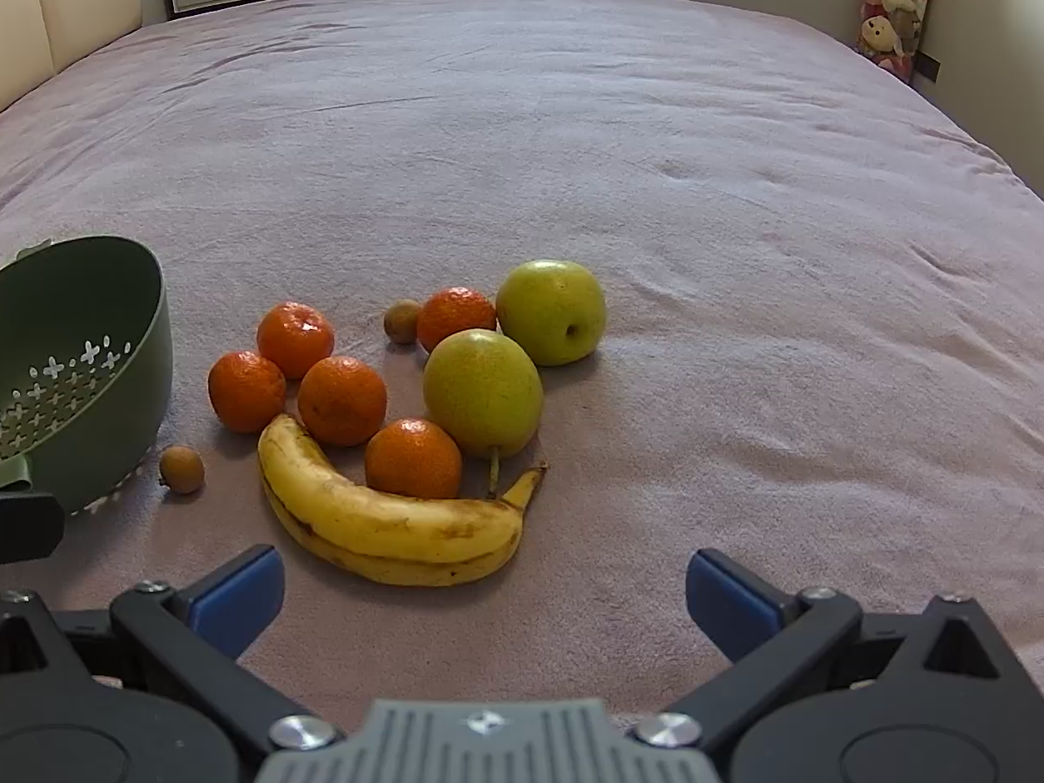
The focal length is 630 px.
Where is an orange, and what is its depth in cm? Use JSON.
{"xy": [340, 397], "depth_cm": 31.5}
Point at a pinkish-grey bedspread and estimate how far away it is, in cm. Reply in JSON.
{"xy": [863, 371], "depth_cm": 35.9}
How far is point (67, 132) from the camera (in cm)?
77.2
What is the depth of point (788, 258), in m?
0.445
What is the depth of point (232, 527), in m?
0.295
